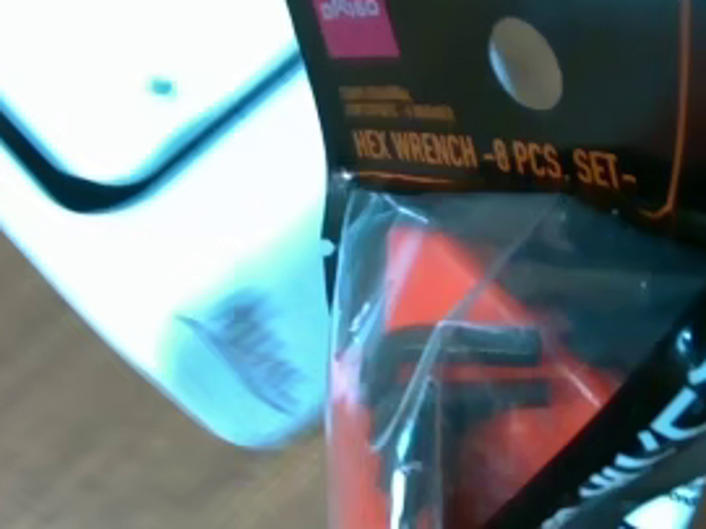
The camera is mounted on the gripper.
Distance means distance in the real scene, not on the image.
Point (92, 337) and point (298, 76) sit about ten centimetres from each other.
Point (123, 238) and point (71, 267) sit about one centimetre from each other.
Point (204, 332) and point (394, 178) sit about five centimetres from each other.
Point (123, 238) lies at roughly fifteen centimetres from the camera.
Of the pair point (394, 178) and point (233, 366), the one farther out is point (233, 366).
